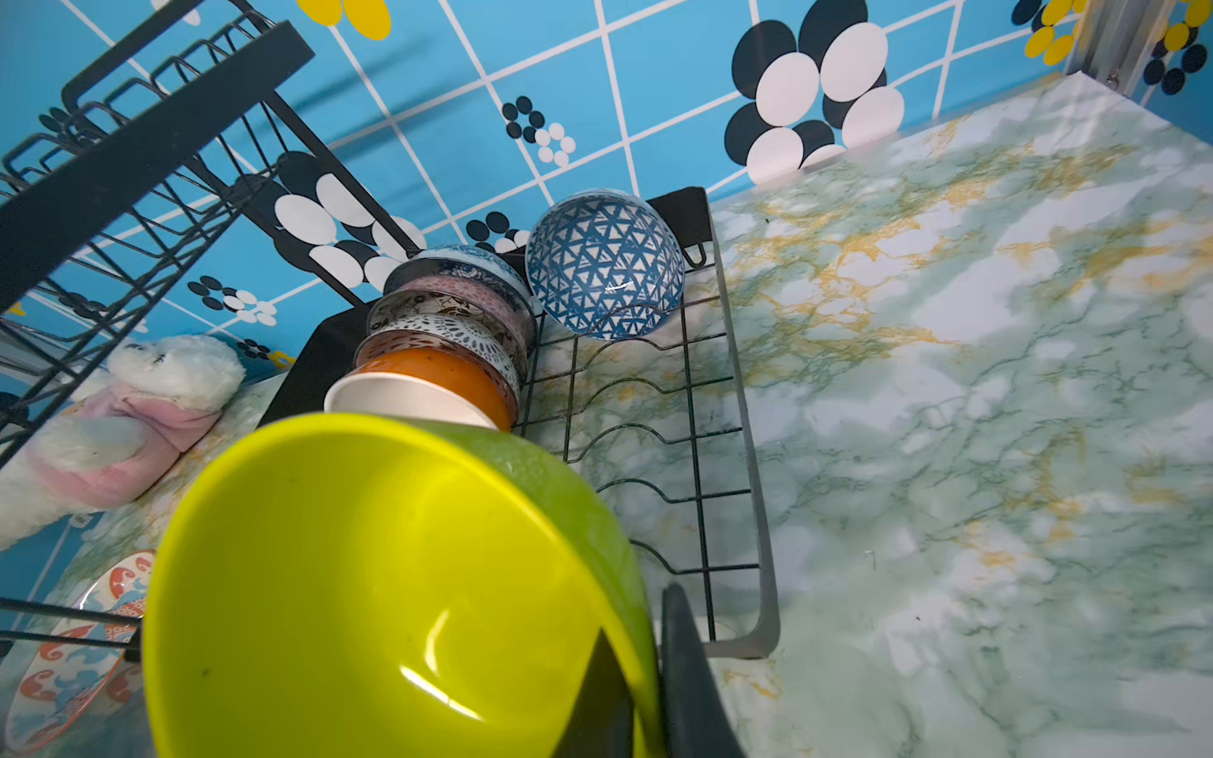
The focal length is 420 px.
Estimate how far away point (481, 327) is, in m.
0.29
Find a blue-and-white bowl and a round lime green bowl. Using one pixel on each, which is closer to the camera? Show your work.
Blue-and-white bowl: at (604, 254), depth ~ 30.8 cm
Round lime green bowl: at (398, 572), depth ~ 12.0 cm
Compare the depths: 12.0 < 30.8
Closer: round lime green bowl
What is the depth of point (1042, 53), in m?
0.37
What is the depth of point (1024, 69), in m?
0.38
